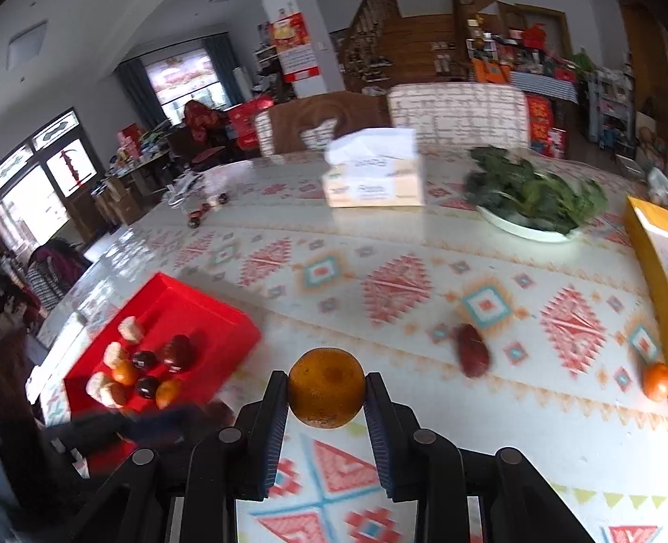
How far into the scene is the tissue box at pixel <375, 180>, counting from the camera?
About 38.7 cm.
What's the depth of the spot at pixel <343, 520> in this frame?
About 13.9 cm.
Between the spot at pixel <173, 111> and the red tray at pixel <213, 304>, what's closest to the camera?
That would be the red tray at pixel <213, 304>.
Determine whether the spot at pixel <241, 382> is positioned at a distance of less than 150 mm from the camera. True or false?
False.
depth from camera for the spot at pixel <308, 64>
212.9 cm, roughly.
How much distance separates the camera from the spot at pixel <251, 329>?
Somewhere near 26.8 cm.
